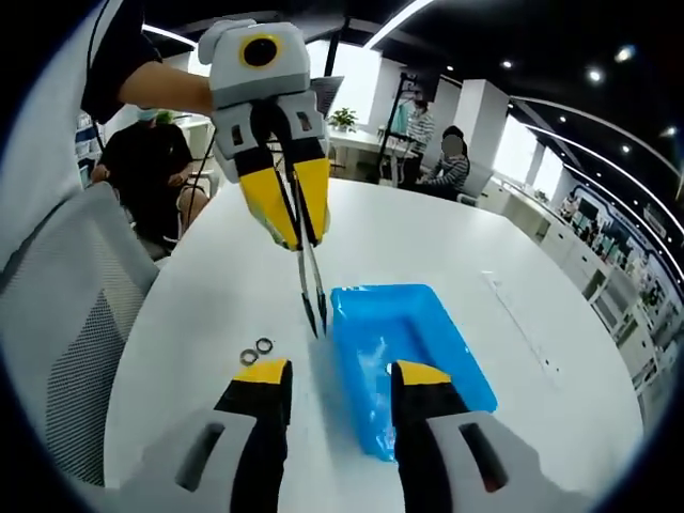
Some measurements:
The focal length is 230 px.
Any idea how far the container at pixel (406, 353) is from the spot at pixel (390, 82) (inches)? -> 184.7 inches
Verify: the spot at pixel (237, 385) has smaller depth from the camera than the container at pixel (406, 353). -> yes
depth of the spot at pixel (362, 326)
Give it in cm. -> 25.2 centimetres
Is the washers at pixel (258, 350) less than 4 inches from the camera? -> no
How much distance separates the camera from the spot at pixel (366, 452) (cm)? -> 13.7 centimetres
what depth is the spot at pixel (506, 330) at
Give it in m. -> 0.286 metres
